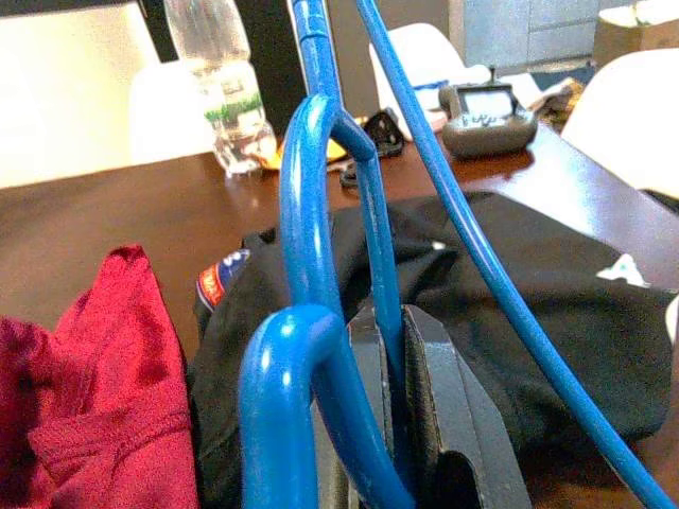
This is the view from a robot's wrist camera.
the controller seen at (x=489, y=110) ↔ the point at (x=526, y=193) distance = 161 millimetres
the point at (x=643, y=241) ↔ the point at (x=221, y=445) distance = 294 millimetres
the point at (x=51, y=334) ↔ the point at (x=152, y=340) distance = 82 millimetres
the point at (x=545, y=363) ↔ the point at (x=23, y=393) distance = 277 millimetres
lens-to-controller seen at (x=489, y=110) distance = 497 millimetres
